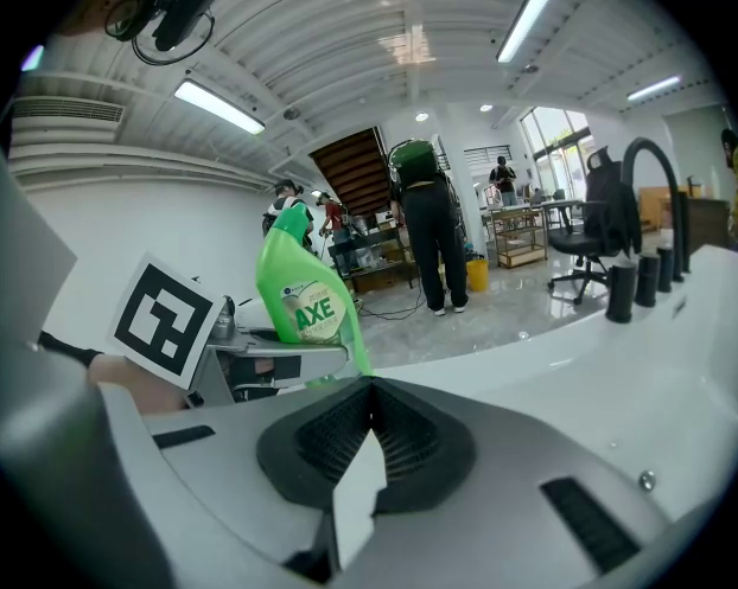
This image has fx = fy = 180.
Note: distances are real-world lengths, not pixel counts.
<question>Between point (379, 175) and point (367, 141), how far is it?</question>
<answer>0.852 m</answer>
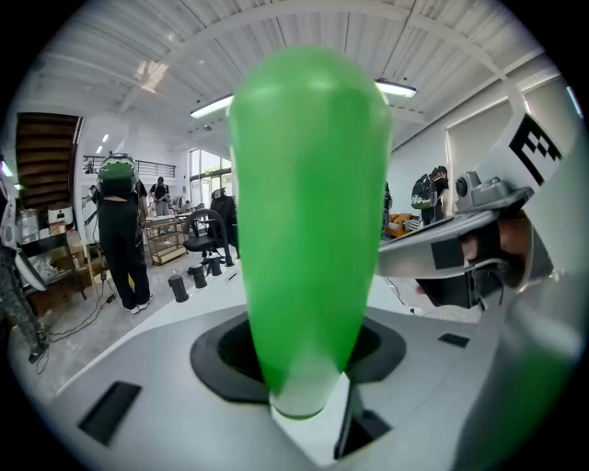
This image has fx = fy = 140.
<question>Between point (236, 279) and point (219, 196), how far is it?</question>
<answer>1.630 m</answer>
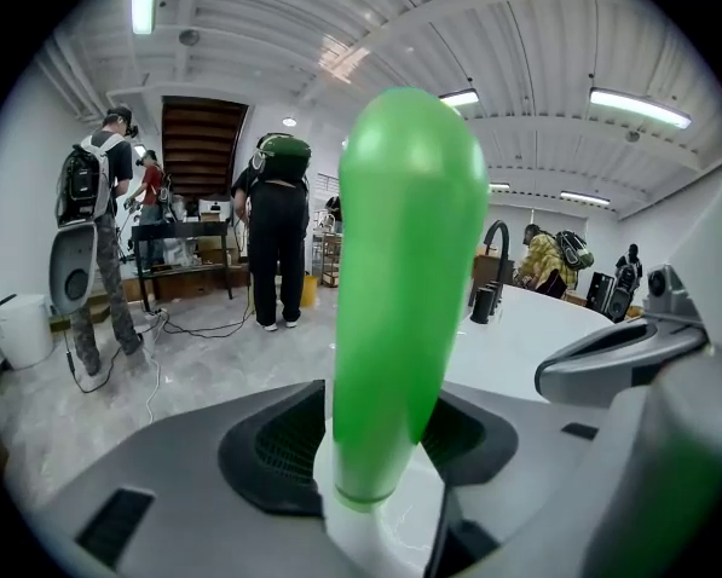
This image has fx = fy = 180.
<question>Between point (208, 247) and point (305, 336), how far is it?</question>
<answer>1.884 m</answer>
